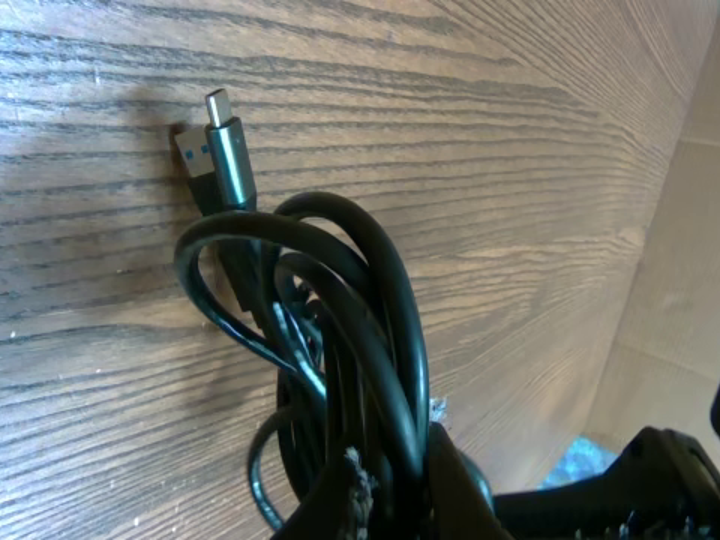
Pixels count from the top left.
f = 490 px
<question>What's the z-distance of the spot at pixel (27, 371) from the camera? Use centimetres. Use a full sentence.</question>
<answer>From the lens, the spot at pixel (27, 371) is about 13.7 centimetres away.</answer>
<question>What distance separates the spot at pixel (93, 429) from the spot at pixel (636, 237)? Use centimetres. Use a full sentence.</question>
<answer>A string stretched from the spot at pixel (93, 429) to the spot at pixel (636, 237) would measure 79.8 centimetres.</answer>
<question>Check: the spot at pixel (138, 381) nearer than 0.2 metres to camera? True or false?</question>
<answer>true</answer>
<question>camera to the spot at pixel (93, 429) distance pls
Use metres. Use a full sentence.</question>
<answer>From where the picture was taken, the spot at pixel (93, 429) is about 0.156 metres away.</answer>
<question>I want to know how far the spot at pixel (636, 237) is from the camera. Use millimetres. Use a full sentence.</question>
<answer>The spot at pixel (636, 237) lies at roughly 746 millimetres from the camera.</answer>
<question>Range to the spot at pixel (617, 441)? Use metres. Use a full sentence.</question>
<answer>The distance from the camera to the spot at pixel (617, 441) is 0.900 metres.</answer>
